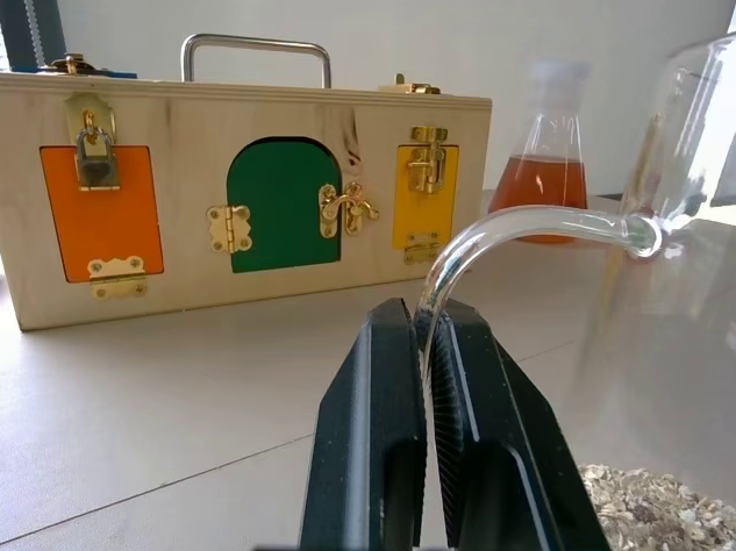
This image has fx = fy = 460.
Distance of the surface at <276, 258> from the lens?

28.4 cm

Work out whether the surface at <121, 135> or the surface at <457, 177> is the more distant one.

The surface at <457, 177>

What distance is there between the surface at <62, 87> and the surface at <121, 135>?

3.1 cm

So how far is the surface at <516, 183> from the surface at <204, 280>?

29.5 cm

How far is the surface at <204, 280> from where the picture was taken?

27.0 cm

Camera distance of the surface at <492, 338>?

7.5 cm

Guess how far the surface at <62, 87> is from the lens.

21.1 cm

